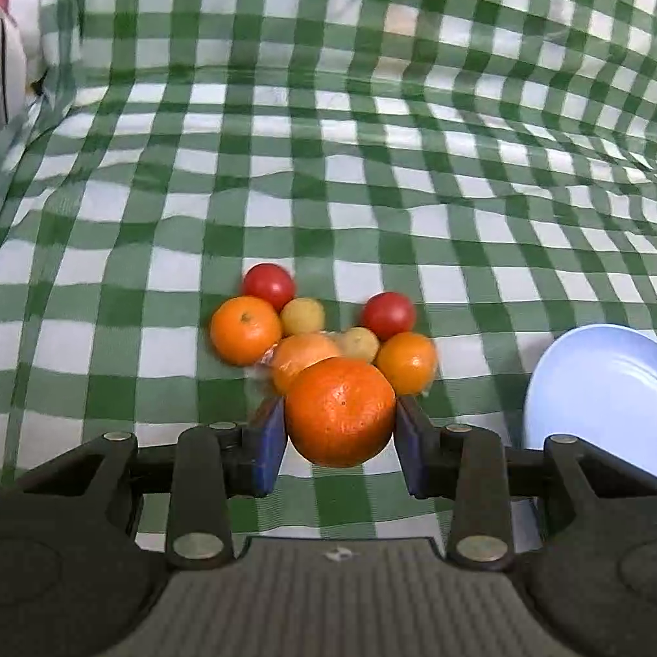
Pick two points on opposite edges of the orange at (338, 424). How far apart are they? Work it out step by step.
Real size ~ 3.3 cm
Edges: (336, 467), (342, 357)
Apparent size = sqrt((342 - 336)**2 + (467 - 357)**2) = 110 px
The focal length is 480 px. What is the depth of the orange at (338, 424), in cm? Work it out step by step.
Depth = focal length * real size / apparent size = 480 * 3.3 / 110 = 14.4 cm
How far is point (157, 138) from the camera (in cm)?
37.5
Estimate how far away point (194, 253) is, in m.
0.305
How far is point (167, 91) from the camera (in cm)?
42.6
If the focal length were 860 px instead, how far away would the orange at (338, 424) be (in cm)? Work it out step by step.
Depth = focal length * real size / apparent size = 860 * 3.3 / 110 = 25.8 cm
